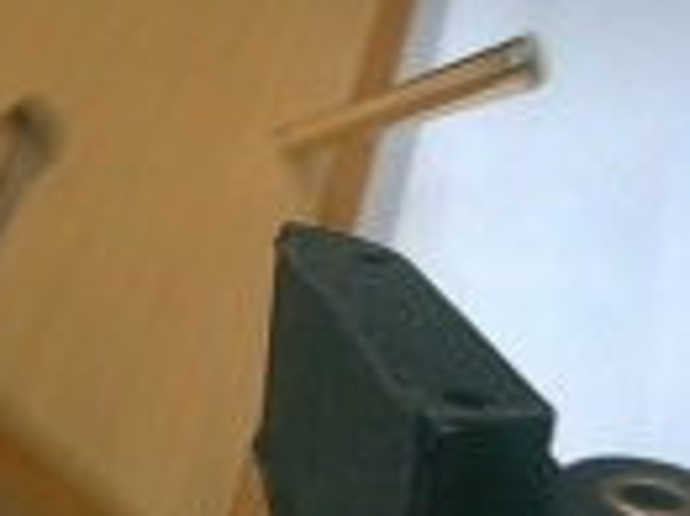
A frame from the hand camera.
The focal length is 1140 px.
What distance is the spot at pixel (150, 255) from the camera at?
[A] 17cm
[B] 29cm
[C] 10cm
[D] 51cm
A

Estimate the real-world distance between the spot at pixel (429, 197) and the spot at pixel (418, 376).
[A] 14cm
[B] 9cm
A

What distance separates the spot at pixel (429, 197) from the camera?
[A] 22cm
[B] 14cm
A

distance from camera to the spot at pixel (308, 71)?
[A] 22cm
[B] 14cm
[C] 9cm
A

